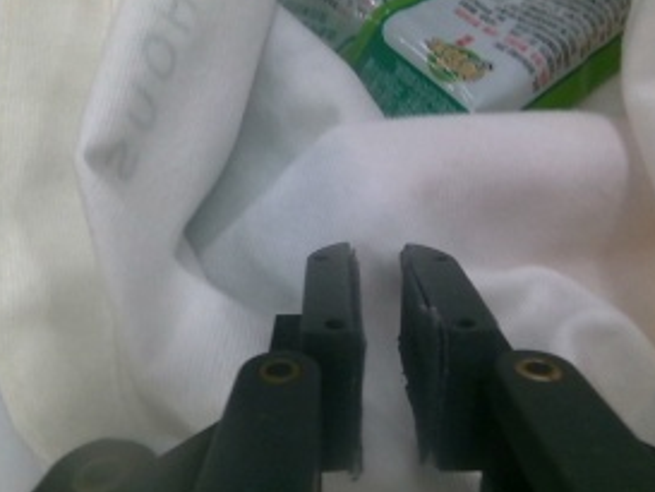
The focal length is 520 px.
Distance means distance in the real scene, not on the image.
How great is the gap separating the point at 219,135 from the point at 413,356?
63mm

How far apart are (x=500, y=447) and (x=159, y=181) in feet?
0.252

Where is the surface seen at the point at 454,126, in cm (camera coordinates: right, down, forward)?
(2.8, -2.6, 11.5)

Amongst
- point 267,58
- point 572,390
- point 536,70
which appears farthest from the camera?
point 536,70

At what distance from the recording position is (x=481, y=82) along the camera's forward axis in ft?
0.467

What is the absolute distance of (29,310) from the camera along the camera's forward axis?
0.107 meters

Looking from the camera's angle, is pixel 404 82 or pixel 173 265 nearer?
pixel 173 265

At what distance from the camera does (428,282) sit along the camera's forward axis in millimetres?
86

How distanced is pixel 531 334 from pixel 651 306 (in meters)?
0.036

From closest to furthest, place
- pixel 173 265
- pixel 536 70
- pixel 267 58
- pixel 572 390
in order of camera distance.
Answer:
pixel 572 390
pixel 173 265
pixel 267 58
pixel 536 70

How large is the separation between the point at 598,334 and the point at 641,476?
0.061 meters

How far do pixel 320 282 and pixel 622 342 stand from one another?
2.64 inches

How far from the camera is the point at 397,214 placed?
10.6 centimetres

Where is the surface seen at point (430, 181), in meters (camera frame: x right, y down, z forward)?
(0.021, -0.013, 0.108)

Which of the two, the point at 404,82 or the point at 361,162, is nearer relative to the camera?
the point at 361,162

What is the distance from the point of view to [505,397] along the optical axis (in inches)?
2.58

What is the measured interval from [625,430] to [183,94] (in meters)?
0.093

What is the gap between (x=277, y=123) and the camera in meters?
0.125

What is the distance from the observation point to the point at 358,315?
0.081m

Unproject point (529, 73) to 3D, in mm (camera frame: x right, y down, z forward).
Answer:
(56, -48, 144)

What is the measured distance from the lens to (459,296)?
8.2 cm

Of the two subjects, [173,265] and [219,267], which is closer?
[173,265]

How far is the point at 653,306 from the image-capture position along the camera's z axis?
0.118 m
